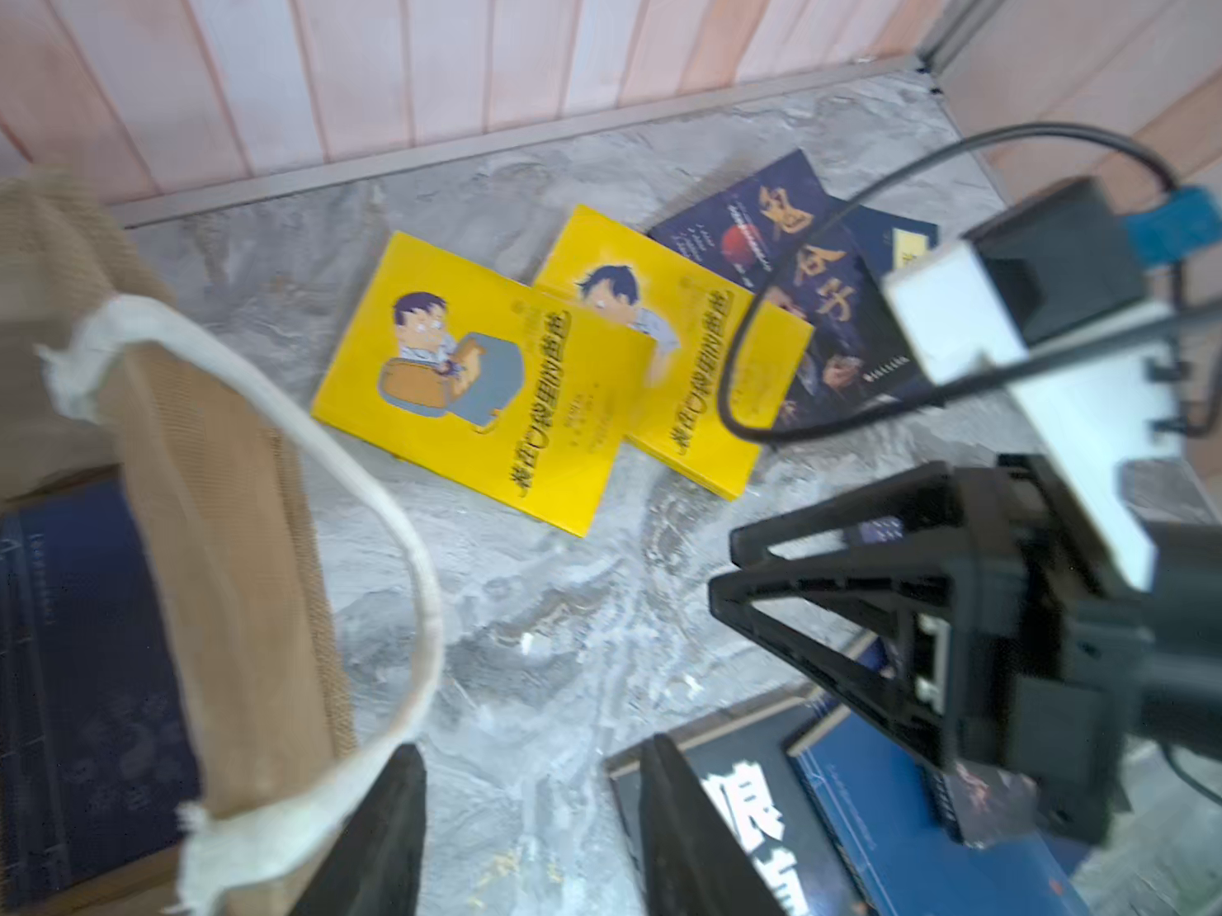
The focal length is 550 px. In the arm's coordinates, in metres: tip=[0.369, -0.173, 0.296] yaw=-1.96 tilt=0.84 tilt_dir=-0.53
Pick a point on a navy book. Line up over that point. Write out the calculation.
Navy book: at (82, 668)
Spot straight below the gripper: (468, 692)
Offset right in the picture ≈ -0.207 m
Offset up in the picture ≈ 0.015 m
Picture right, in the arm's axes = (cos(yaw), sin(yaw)) = (cos(-1.96), sin(-1.96)) = (-0.379, -0.925)
Picture up, in the arm's axes = (-sin(yaw), cos(yaw)) = (0.925, -0.379)
Move = offset right × picture right + offset up × picture up = -0.207 × (-0.379, -0.925) + 0.015 × (0.925, -0.379) = (0.092, 0.186) m
Goal = tip + move = (0.369, -0.173) + (0.092, 0.186) = (0.461, 0.013) m
Length of the move = √(0.092² + 0.186²) = 0.208 m
Lined up to begin with (within 0.02 m)? 0.208 ≥ 0.02, so no
